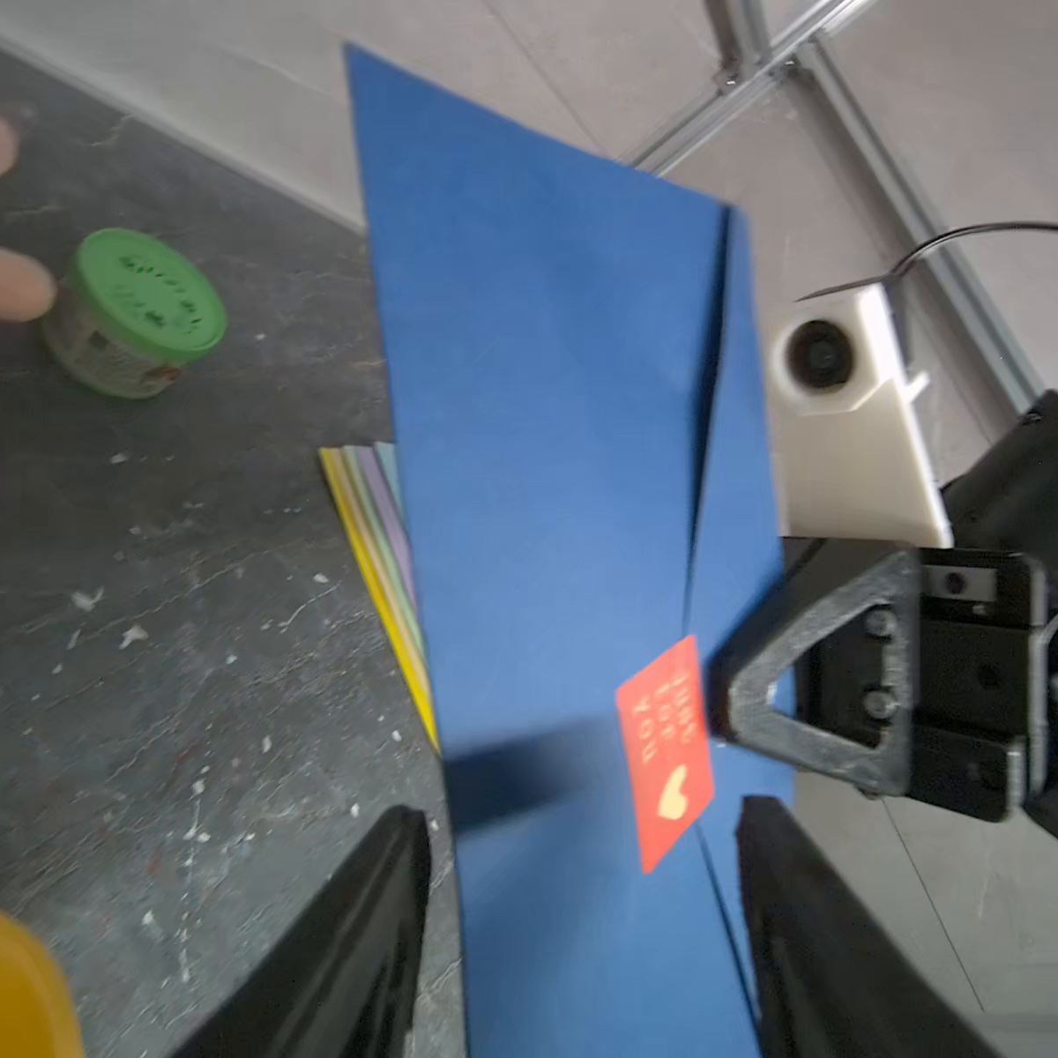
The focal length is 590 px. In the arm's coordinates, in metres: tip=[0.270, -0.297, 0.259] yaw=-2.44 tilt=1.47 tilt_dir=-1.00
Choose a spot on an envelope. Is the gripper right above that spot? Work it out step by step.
Envelope: at (563, 280)
Spot straight below the gripper: (553, 852)
Offset right in the image ≈ -0.054 m
Offset up in the image ≈ 0.060 m
Image right, in the arm's axes = (cos(yaw), sin(yaw)) = (cos(-2.44), sin(-2.44)) = (-0.764, -0.645)
Image up, in the arm's axes = (-sin(yaw), cos(yaw)) = (0.645, -0.764)
Move = offset right × image right + offset up × image up = -0.054 × (-0.764, -0.645) + 0.060 × (0.645, -0.764) = (0.080, -0.011) m
Goal = tip + move = (0.270, -0.297) + (0.080, -0.011) = (0.350, -0.308) m
Distance to move = √(0.080² + (-0.011)²) = 0.081 m
Lined up (within 0.02 m)? 0.081 ≥ 0.02, so no
